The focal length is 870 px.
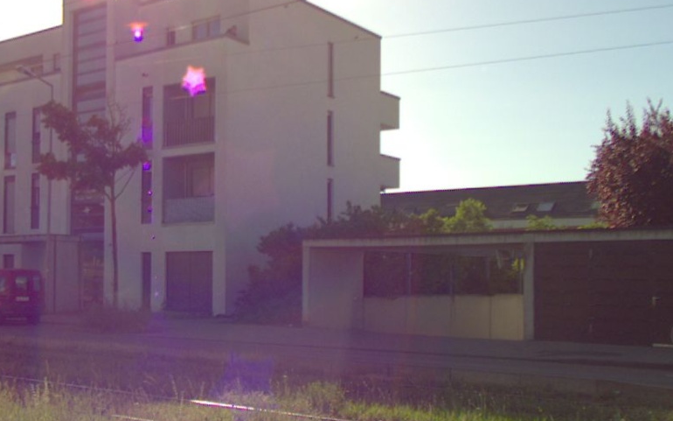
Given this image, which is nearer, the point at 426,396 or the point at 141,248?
the point at 426,396

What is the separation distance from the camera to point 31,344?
17.3 meters

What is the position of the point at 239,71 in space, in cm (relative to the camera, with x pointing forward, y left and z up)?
(3201, 360, 493)

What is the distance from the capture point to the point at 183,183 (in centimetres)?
3353

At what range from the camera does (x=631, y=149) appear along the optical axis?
2918 cm

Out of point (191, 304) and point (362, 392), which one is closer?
point (362, 392)

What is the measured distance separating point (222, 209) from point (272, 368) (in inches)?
681

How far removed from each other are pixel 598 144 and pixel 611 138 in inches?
38.5

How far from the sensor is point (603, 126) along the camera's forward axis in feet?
96.8

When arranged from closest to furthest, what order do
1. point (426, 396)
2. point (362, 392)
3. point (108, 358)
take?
1. point (426, 396)
2. point (362, 392)
3. point (108, 358)

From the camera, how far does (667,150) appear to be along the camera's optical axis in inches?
1131

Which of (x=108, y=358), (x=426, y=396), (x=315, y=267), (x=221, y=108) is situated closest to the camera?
(x=426, y=396)

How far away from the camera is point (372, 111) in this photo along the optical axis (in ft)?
135

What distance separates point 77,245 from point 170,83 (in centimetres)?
694

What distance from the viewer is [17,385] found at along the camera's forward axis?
34.0 feet

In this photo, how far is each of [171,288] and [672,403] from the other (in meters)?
23.2

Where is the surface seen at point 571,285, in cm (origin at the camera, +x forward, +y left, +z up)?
(2197, -527, -172)

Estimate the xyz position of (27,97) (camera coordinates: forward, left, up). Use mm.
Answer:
(36471, 13404, 4855)

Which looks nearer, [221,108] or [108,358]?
[108,358]

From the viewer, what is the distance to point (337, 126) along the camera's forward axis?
38245 millimetres

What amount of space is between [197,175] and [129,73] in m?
4.75

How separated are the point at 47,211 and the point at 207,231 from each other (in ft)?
28.3

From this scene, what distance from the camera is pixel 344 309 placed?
27446 mm
